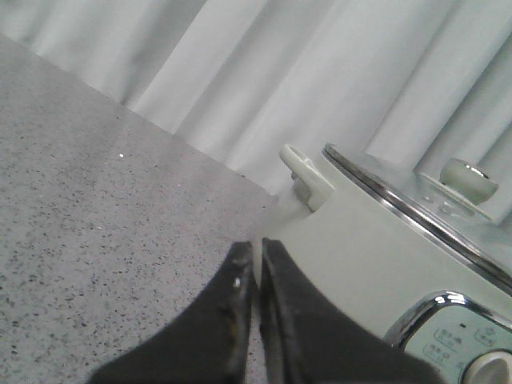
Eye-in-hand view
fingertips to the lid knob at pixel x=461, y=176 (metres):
0.285
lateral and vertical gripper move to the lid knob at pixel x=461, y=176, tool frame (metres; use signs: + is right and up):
(0.178, -0.047)
